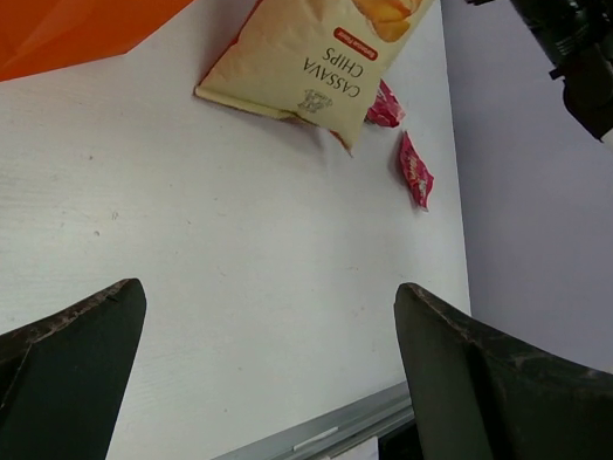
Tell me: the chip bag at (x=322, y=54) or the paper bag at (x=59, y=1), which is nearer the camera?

That's the paper bag.

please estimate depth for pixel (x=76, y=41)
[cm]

Close to 28.0cm.

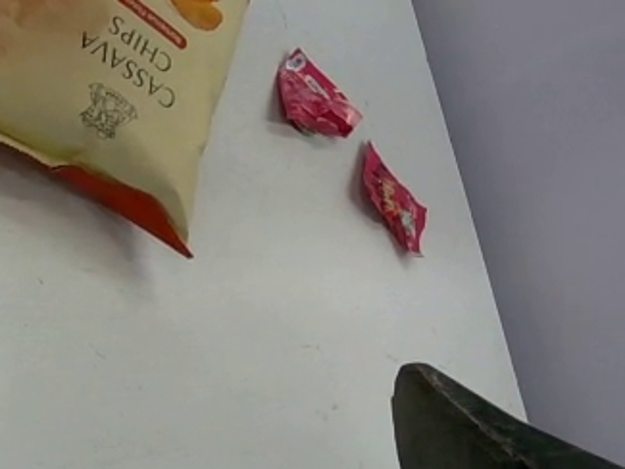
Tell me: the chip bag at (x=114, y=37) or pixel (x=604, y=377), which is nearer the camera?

That's the chip bag at (x=114, y=37).

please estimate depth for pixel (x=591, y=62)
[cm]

Close to 89.5cm.

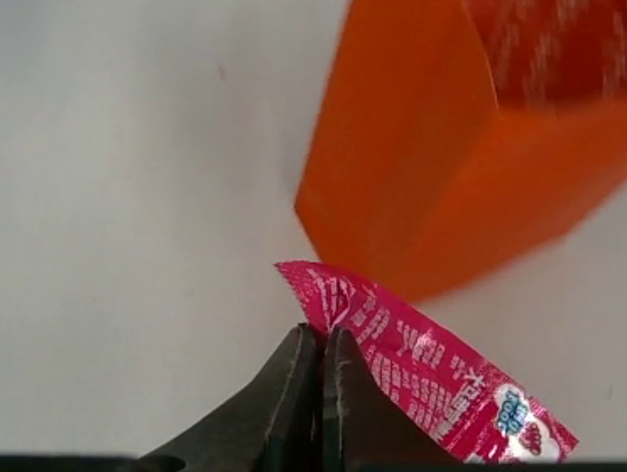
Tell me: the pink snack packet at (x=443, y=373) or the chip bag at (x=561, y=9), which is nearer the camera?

That's the pink snack packet.

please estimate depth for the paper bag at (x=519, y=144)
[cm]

Close to 30.9cm.

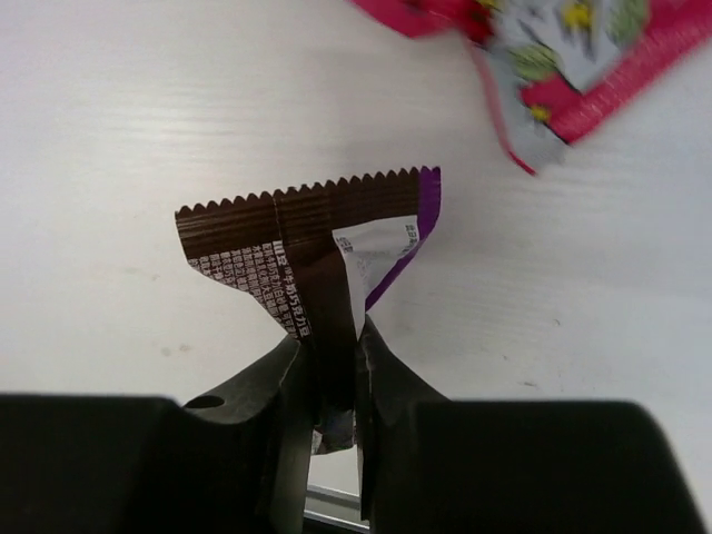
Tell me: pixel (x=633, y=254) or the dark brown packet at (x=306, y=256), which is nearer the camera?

That's the dark brown packet at (x=306, y=256).

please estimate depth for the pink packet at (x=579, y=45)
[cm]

Close to 11.1cm.

